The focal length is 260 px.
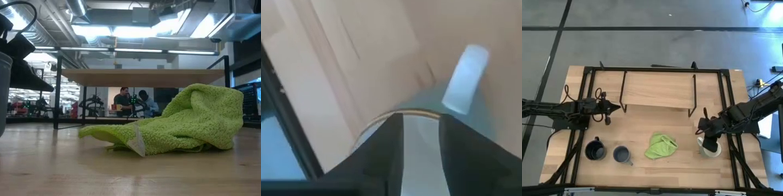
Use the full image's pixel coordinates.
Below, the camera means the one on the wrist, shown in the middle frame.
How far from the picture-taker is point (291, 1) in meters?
0.28

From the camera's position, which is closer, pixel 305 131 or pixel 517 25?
pixel 517 25

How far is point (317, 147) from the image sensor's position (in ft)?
1.07

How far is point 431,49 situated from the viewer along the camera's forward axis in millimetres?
241

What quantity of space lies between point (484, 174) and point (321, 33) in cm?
25.1

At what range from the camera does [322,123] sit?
1.024 feet

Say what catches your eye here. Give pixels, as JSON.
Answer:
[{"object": "handle", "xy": [465, 81]}]

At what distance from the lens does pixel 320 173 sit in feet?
1.09

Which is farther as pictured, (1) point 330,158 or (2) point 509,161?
(1) point 330,158

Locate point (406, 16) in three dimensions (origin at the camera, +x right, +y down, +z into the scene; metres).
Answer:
(0.014, -0.077, 0.240)

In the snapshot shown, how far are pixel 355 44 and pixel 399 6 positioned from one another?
0.06m

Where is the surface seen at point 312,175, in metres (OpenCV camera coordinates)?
(-0.097, 0.096, 0.332)

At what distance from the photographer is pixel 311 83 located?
302mm

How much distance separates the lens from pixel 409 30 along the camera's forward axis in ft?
0.80

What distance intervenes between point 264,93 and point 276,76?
2.6cm

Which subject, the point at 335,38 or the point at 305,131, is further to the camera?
the point at 305,131

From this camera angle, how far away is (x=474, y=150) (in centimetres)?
7.3
